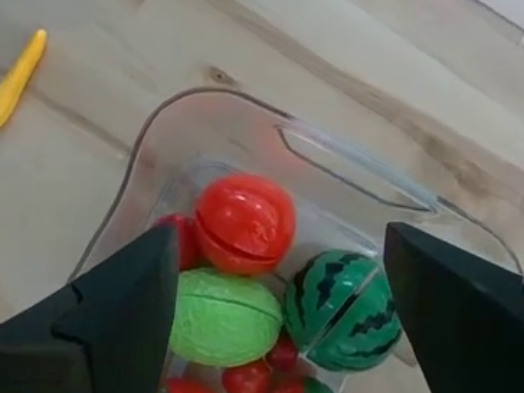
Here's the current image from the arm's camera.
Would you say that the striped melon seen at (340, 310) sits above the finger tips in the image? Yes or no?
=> No
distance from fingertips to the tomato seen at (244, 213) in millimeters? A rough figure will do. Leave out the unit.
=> 129
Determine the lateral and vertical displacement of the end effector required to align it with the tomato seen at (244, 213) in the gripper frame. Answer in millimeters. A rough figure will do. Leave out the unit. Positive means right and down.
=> [-14, 53]
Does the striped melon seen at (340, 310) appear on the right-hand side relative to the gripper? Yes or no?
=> Yes
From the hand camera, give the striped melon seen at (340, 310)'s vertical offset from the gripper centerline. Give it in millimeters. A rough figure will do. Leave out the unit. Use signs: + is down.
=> 90
